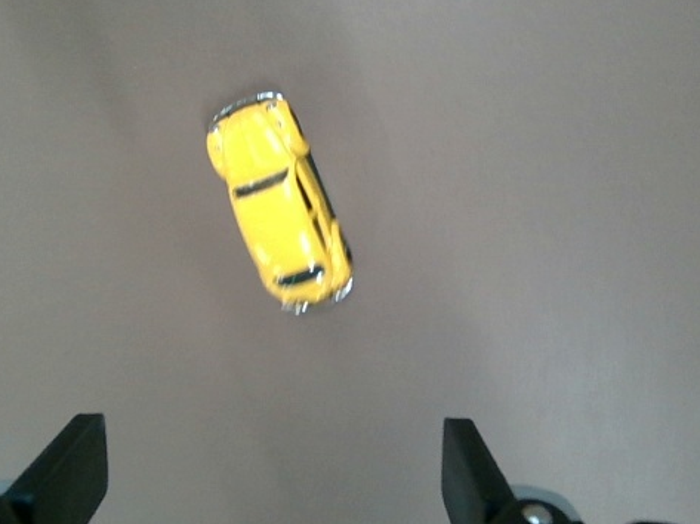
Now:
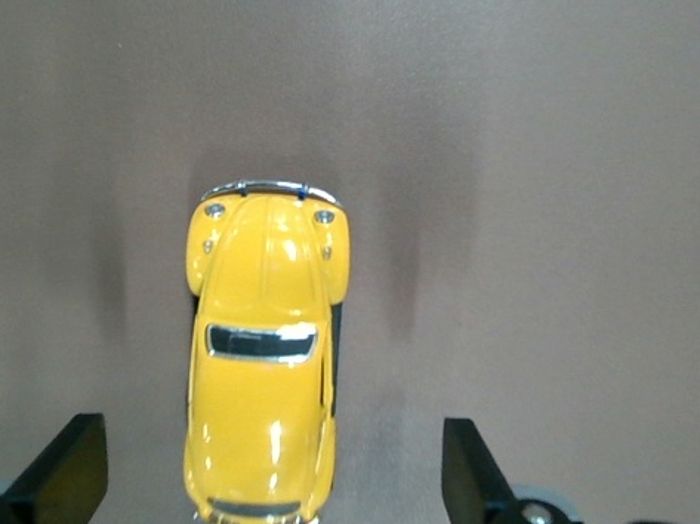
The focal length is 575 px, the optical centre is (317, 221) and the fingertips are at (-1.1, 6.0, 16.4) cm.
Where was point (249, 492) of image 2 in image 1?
[295, 265]
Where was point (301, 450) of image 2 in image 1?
[312, 236]
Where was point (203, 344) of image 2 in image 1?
[234, 198]
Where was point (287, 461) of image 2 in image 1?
[309, 245]
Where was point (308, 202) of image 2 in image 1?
[262, 103]
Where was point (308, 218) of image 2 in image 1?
[263, 111]
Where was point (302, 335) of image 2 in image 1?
[281, 170]
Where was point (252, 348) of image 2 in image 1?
[258, 188]
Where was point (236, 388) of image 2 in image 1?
[259, 211]
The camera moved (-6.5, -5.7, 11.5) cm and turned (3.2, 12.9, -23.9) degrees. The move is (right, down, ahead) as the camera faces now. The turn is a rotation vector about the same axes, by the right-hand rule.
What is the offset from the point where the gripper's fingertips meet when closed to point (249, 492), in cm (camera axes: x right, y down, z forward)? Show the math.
Match in image 1: (295, 265)
Lens distortion: small
With the camera's turn undone = (295, 265) rotated by (-3.2, -12.9, 23.9) degrees = (142, 258)
Shift in y = 258 - 492 = -234 px
Pixels from centre = 258 - 221 = 37 px
Depth = (focal length * move down - pixels from centre * move ahead) / shift = (575 * (-5.7) - 37 * 11.5) / (-234) = (-3277.5 - 425.5) / (-234) = -3703 / (-234) = 15.8 cm
Right of the camera = (x - centre x) * depth / focal length = (249 - 317) * 15.8 / 575 = -1.9 cm
Down from the camera = (y - centre y) * depth / focal length = (492 - 221) * 15.8 / 575 = 7.4 cm
From the fingertips = (right, down, depth) - fingertips = (-1.9, 7.4, 15.8) - (-1.1, 6.0, 16.4) = (-0.8, 1.4, -0.6) cm
Between the fingers? maybe
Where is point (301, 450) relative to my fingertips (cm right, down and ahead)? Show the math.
Match in image 1: (312, 236)
Lens distortion: small
With the camera's turn undone = (312, 236) rotated by (-3.2, -12.9, 23.9) degrees = (171, 238)
Shift in y = 238 - 450 = -212 px
Pixels from centre = 238 - 221 = 17 px
Depth = (focal length * move down - pixels from centre * move ahead) / shift = (575 * (-5.7) - 17 * 11.5) / (-212) = (-3277.5 - 195.5) / (-212) = -3473 / (-212) = 16.4 cm
Right of the camera = (x - centre x) * depth / focal length = (301 - 317) * 16.4 / 575 = -0.5 cm
Down from the camera = (y - centre y) * depth / focal length = (450 - 221) * 16.4 / 575 = 6.5 cm
From the fingertips = (right, down, depth) - fingertips = (-0.5, 6.5, 16.4) - (-1.1, 6.0, 16.4) = (0.6, 0.5, 0.0) cm
Between the fingers? yes
